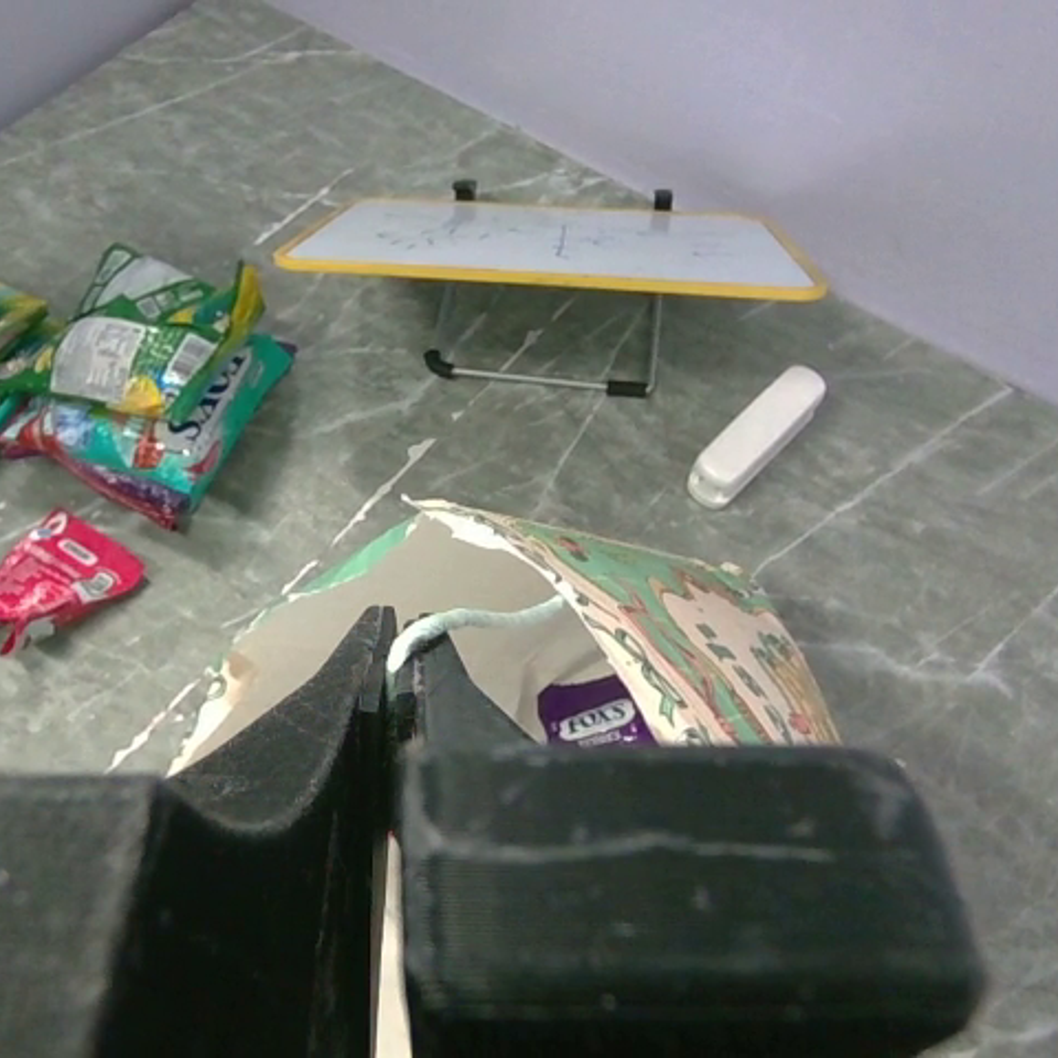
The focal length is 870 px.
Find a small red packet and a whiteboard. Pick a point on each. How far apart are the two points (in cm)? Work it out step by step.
Small red packet: pixel (65, 571), depth ≈ 53.6 cm
Whiteboard: pixel (721, 254), depth ≈ 50.8 cm
Gap in the image plane ≈ 44.1 cm
Depth gap = 53.6 − 50.8 = 2.8 cm
Total distance = √(gap in the image plane² + depth gap²) = √(44.1² + 2.8²) = 44.2 cm
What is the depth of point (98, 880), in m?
0.037
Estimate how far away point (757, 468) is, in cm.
52.8
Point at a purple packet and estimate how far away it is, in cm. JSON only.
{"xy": [580, 715], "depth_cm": 48.6}
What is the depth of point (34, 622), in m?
0.510
